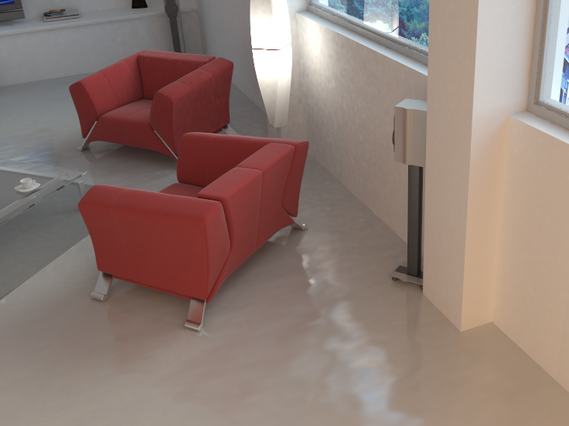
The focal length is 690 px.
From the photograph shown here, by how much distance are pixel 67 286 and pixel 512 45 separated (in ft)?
9.83

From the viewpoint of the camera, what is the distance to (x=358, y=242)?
15.0ft

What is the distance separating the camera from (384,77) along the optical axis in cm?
428

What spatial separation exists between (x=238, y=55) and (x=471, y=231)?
4.69 meters

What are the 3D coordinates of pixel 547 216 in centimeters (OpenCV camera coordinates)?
(119, 2, 306)

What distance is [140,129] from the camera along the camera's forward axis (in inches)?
230

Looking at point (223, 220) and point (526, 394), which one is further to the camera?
point (223, 220)

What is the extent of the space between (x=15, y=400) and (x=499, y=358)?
2.43 m

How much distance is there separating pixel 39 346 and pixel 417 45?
2774 millimetres

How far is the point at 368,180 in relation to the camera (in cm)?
490

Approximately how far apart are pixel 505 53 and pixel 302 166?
1706 mm

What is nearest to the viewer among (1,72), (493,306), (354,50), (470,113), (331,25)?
(470,113)

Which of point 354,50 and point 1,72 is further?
point 1,72

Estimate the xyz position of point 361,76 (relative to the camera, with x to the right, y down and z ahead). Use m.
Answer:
(0.52, -0.92, 4.61)

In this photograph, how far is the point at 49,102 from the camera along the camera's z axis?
7.80 meters

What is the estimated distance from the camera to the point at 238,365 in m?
3.58

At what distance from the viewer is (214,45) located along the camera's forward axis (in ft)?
27.7

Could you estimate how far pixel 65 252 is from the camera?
4752 millimetres

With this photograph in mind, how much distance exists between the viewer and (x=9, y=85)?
852 centimetres

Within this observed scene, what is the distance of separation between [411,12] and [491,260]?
157 cm

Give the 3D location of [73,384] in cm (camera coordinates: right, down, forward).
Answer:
(-107, 87, 355)

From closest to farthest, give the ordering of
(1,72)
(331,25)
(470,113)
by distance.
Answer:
(470,113), (331,25), (1,72)
